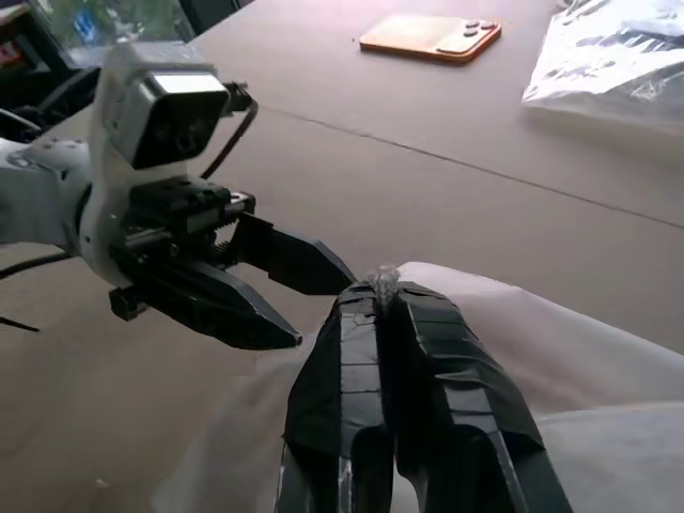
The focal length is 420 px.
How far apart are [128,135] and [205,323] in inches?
3.13

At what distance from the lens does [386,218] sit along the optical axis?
312mm

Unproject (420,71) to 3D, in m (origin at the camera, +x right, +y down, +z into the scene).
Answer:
(0.089, -0.201, 0.456)

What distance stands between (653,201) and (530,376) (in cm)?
15.5

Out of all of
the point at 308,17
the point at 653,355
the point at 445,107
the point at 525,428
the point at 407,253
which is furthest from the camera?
the point at 308,17

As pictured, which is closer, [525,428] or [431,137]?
[525,428]

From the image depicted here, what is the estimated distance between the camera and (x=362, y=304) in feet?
0.27

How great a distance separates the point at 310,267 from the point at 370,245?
0.10 metres

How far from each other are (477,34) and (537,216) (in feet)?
0.94

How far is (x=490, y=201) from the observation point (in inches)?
11.86

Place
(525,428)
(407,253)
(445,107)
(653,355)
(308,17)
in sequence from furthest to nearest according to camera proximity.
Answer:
(308,17)
(445,107)
(407,253)
(653,355)
(525,428)

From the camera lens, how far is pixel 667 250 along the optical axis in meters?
0.24

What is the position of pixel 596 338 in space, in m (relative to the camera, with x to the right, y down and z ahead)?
(0.133, 0.041, 0.216)

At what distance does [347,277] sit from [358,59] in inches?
15.68

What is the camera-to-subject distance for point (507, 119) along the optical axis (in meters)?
0.36

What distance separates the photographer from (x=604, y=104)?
1.064ft

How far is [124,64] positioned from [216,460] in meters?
0.20

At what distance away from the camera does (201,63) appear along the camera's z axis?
0.17 metres

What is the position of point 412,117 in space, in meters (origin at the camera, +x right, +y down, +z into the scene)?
(0.070, -0.133, 0.400)

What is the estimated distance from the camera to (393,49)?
497mm

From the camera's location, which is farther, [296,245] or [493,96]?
[493,96]

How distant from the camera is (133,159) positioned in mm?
169

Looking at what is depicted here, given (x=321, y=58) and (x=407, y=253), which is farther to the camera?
(x=321, y=58)
